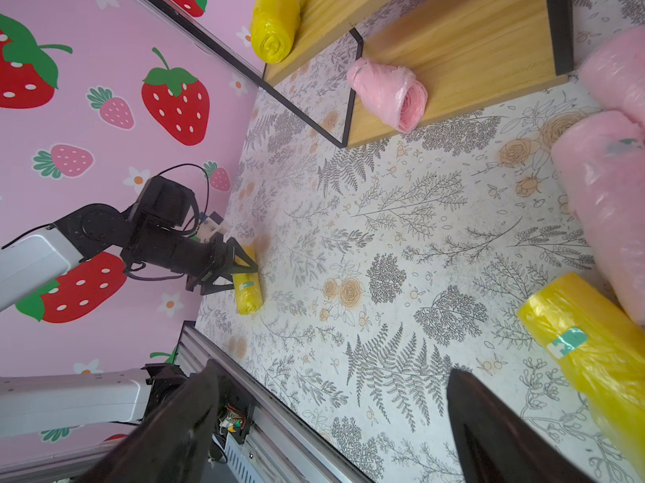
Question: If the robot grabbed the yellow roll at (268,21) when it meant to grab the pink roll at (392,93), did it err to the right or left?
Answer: left

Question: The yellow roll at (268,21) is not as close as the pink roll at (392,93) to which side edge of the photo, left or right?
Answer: right

